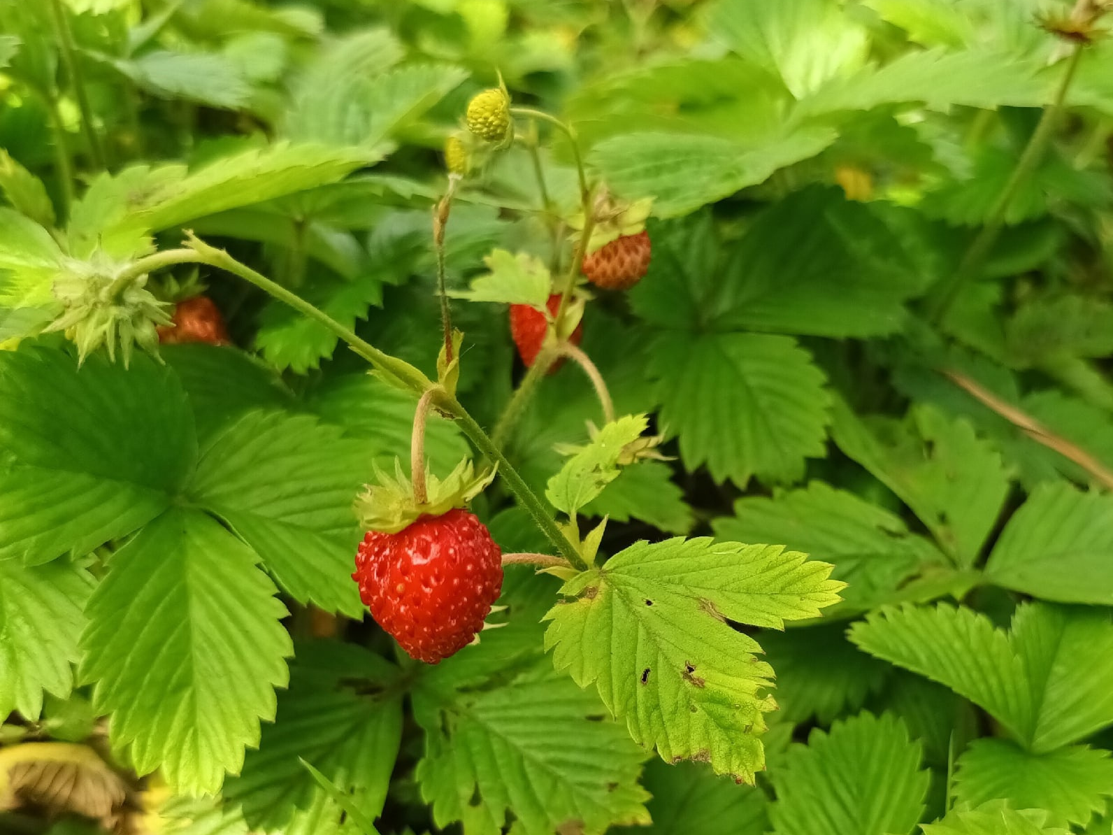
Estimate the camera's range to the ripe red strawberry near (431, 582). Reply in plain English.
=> I'd estimate 129 millimeters.
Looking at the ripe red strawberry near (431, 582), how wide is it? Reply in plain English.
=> It measures about 15 millimeters.
